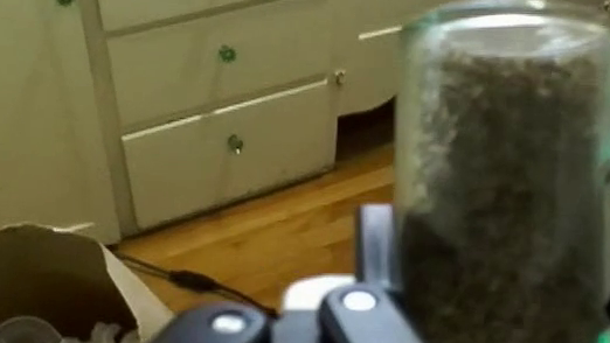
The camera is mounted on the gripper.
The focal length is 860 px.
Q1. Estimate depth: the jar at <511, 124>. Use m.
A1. 0.15 m

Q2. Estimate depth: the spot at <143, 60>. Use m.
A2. 1.59 m

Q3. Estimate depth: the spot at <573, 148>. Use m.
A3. 0.15 m

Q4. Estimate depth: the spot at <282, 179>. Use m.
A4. 1.93 m

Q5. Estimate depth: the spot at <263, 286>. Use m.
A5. 1.73 m

